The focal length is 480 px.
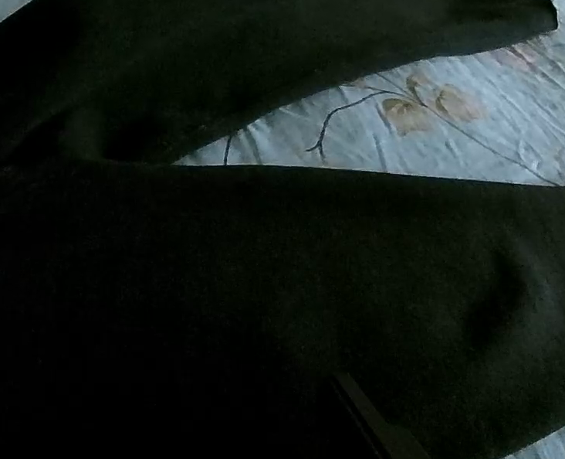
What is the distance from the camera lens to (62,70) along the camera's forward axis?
0.22 meters

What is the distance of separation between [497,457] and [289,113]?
208mm

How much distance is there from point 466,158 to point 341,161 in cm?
8.8

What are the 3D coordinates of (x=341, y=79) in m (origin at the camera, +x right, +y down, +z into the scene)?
(0.040, -0.091, 0.287)

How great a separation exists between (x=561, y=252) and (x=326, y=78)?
0.555 feet

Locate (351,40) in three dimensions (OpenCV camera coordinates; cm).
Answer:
(5.1, -12.2, 29.7)

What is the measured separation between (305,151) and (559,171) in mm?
181

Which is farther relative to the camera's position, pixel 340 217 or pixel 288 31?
pixel 288 31

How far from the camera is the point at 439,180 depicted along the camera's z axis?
0.23 m

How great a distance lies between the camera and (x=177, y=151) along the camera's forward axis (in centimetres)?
23.9

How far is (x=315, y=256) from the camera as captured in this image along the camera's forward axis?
0.20m

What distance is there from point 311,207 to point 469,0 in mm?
303

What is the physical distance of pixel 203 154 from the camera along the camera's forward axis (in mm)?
248

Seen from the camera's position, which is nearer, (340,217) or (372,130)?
(340,217)

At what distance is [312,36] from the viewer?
286 mm

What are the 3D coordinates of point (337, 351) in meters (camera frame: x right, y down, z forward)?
(0.023, 0.046, 0.180)

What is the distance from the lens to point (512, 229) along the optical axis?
22.9 centimetres

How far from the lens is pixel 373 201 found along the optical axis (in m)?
0.22

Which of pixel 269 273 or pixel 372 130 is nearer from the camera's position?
pixel 269 273

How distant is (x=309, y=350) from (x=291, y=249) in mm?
43

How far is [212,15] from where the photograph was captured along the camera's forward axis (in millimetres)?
263
